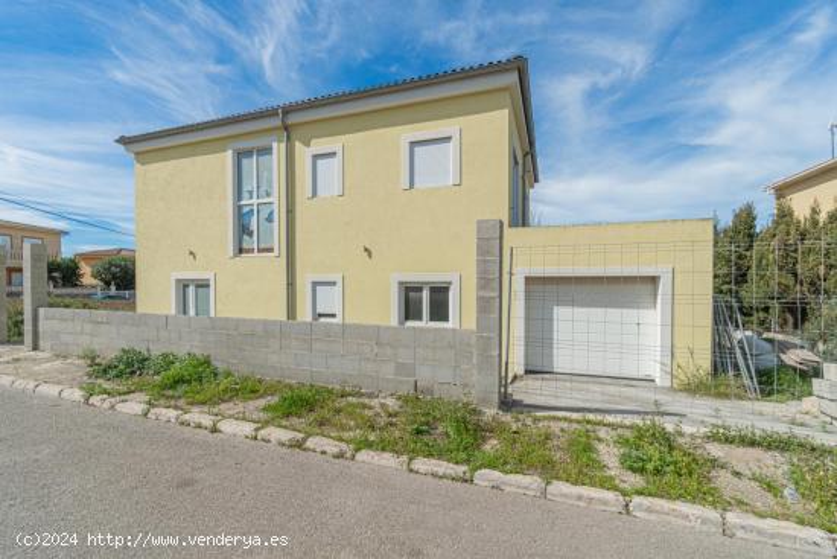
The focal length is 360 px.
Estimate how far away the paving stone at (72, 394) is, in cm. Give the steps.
Edge pixels: (60, 393), (85, 397)
Actual size: about 37.6 cm
Size in pixels = sqrt((85 - 60)^2 + (397 - 393)^2) = 25 px
Depth = focal length * actual size / size in pixels = 360 * 37.6 / 25 = 541.4 cm
